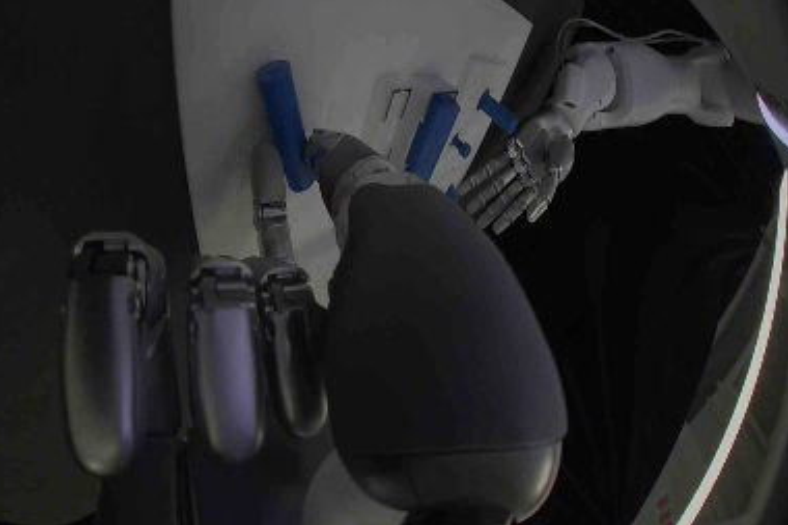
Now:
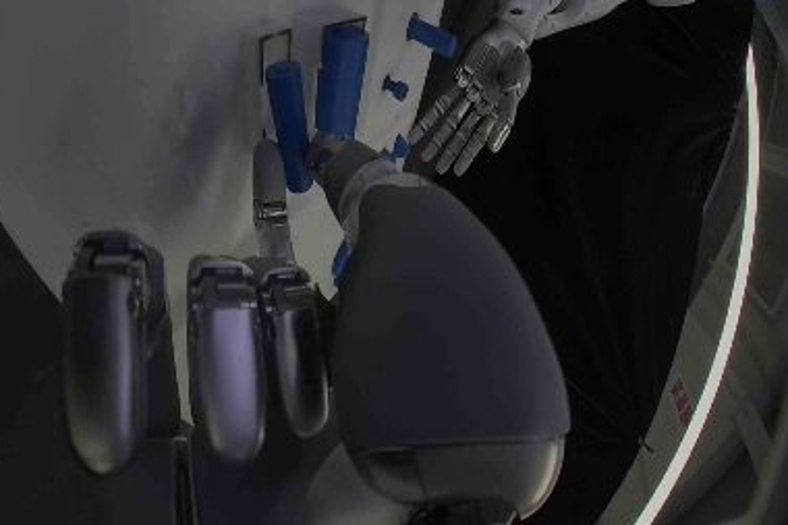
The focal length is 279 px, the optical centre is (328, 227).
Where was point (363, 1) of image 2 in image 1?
[455, 76]
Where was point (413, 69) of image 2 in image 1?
[476, 134]
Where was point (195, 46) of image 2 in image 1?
[348, 81]
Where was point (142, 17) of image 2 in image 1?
[324, 47]
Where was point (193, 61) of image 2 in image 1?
[344, 90]
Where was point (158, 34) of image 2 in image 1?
[330, 63]
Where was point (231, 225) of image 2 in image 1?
[324, 221]
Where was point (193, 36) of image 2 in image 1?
[349, 73]
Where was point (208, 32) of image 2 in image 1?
[358, 73]
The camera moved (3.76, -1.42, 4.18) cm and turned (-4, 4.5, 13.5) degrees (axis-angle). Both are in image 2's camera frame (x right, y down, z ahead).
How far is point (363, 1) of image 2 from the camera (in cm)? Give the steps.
Same point in image 1: (455, 76)
Lens distortion: too large to triangulate
Estimated depth ≈ 16.9 cm
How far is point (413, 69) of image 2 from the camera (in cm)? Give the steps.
Same point in image 1: (476, 134)
Lens distortion: too large to triangulate
Estimated depth ≈ 28.1 cm
